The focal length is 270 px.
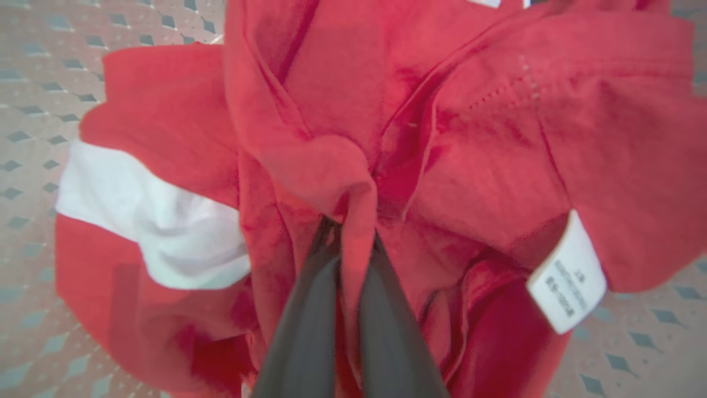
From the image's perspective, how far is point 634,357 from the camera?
0.083m

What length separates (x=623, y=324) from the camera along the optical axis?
91 millimetres

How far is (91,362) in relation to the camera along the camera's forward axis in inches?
4.22

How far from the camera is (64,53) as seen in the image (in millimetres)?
99

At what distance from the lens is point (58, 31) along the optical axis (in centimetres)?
9.2

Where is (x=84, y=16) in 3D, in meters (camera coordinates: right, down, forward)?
(-0.101, -0.066, 0.094)

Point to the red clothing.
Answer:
(342,166)

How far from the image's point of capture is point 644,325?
0.284 ft

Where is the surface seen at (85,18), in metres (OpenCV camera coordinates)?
(-0.102, -0.065, 0.095)

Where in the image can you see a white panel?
(154, 221)

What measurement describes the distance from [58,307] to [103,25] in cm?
12.0

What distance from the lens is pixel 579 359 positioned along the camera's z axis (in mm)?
92

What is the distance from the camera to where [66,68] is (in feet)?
0.341

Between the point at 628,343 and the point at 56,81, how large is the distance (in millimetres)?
241
